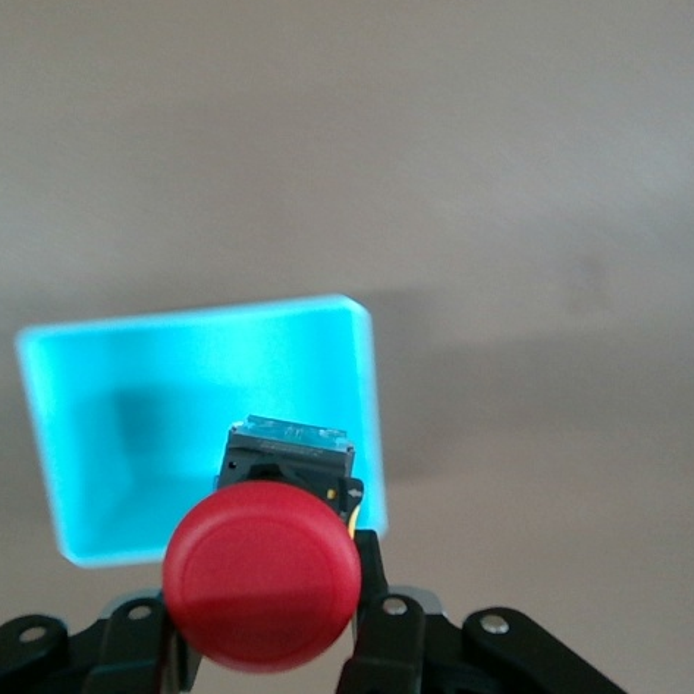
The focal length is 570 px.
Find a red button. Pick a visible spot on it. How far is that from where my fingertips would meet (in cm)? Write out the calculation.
Where the fingertips would meet: pixel (282, 563), depth ~ 16.4 cm
Red button: pixel (263, 561), depth ~ 10.9 cm
Forward = object depth - fingertip depth = 10.9 - 16.4 = -5.5 cm
Right of the fingertips ~ 0.0 cm
Down from the fingertips ~ -2.1 cm
Total distance = sqrt(forward**2 + right**2 + down**2) = sqrt((-5.5)**2 + 0.0**2 + (-2.1)**2) = 5.9 cm
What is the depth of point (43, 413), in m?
0.24
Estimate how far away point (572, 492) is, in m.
0.33
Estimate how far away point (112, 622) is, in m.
0.11
